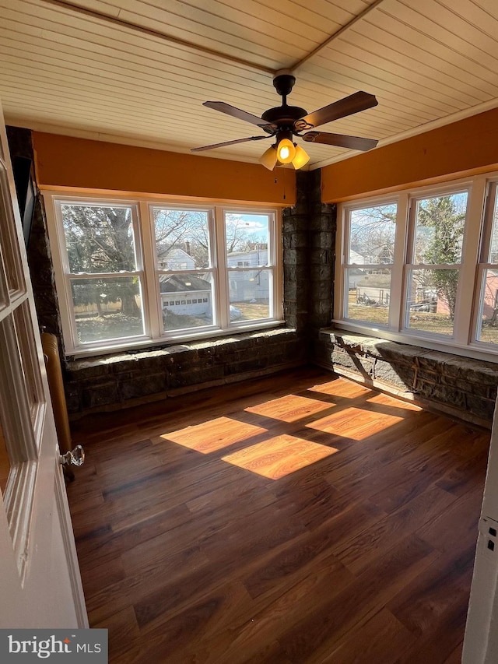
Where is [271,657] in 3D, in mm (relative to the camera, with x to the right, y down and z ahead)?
(92, 1305, 1285)

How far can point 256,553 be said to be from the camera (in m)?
1.73

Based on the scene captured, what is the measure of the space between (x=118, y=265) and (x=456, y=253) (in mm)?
3379

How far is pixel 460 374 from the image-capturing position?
2889mm

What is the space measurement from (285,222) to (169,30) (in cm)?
275

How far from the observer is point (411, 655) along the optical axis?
1.28m

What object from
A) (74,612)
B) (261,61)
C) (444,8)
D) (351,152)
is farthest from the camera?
(351,152)

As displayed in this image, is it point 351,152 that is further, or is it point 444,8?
point 351,152

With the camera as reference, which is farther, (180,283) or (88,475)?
(180,283)

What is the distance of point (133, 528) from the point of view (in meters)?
1.90

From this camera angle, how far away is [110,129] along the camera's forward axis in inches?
111

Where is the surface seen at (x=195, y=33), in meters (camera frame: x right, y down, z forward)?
(-0.27, -1.54, 1.65)

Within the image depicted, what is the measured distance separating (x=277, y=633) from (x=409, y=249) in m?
3.42

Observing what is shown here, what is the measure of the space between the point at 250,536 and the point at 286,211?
3659 millimetres

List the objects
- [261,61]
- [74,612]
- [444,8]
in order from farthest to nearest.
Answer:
[261,61], [444,8], [74,612]

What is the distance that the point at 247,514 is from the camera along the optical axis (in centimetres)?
199

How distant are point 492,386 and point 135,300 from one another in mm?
3486

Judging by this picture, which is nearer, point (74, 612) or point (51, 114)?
point (74, 612)

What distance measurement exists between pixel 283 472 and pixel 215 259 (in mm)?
2511

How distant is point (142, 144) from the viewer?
3088 millimetres

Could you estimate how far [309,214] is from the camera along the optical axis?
424 cm

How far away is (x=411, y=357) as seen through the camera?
327 centimetres

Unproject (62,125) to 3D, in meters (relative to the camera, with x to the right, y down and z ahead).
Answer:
(-1.57, -1.74, 2.70)
